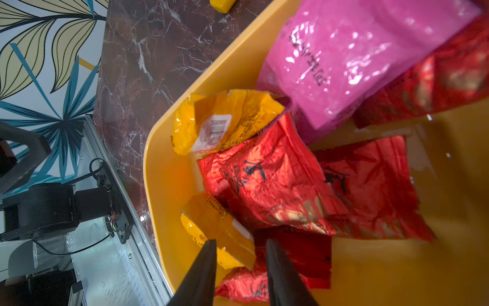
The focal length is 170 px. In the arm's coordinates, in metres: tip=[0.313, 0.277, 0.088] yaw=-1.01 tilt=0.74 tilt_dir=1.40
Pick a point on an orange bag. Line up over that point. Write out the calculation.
Orange bag: at (219, 225)
Going straight down, the gripper lands at: (264, 229)
Error right in the picture ≈ -0.022 m
Error up in the picture ≈ 0.004 m
Picture right, in the arm's axes = (cos(yaw), sin(yaw)) = (cos(-1.01), sin(-1.01)) = (0.532, -0.847)
Picture up, in the arm's axes = (-sin(yaw), cos(yaw)) = (0.847, 0.532)
Move = error right * picture right + error up * picture up = -0.022 * (0.532, -0.847) + 0.004 * (0.847, 0.532) = (-0.008, 0.021) m
New position = tip + move = (0.313, 0.277) + (-0.008, 0.021) = (0.305, 0.298) m
Distance to move = sqrt((-0.008)^2 + 0.021^2) = 0.022 m
Lined up to begin with (within 0.02 m)? 0.022 >= 0.02, so no
